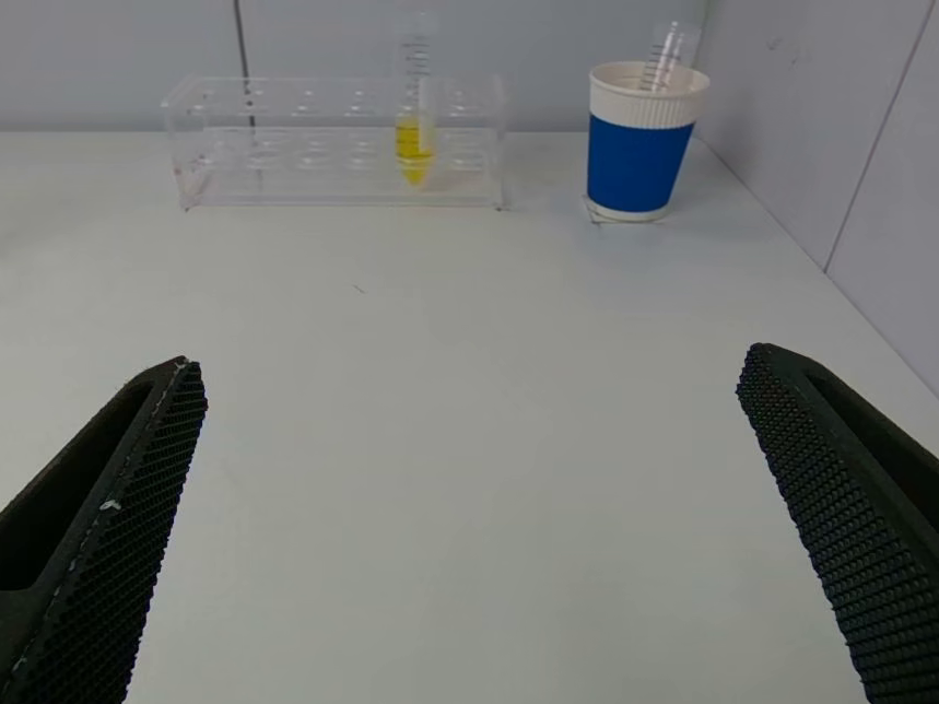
Before the grasp: does the blue-banded paper cup fit within a 34 mm grip aperture? Reply YES or NO.
=> NO
The blue-banded paper cup, length end to end? Answer in millimeters. A rough figure will do.
=> around 89 mm
What's the distance from my viewpoint to the blue-banded paper cup? Answer in millimeters. A rough figure will do.
=> That's 451 mm.
the depth at the almost emptied test tube at <424, 151>? Answer in millimeters. A rough figure will do.
=> Depth: 502 mm.
